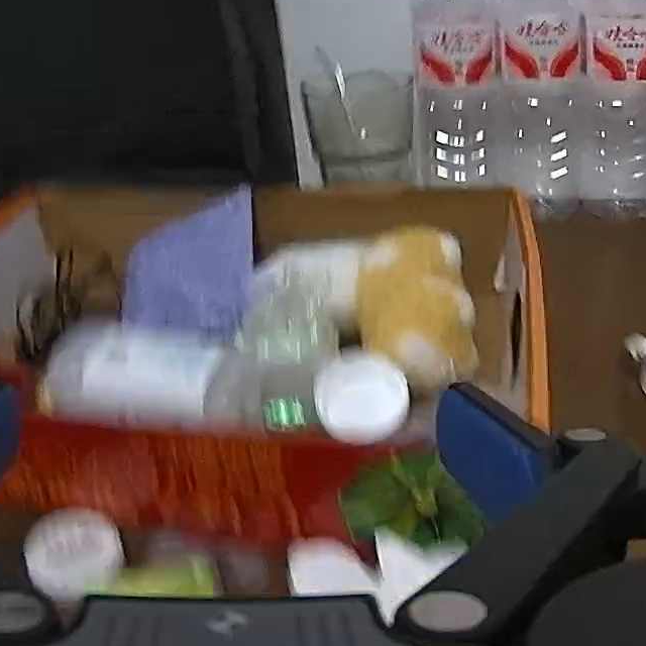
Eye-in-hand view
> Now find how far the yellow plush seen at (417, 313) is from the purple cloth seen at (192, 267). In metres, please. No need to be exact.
~0.15 m
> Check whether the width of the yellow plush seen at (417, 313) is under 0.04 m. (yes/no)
no
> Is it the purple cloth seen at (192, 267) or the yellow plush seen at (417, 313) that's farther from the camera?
the purple cloth
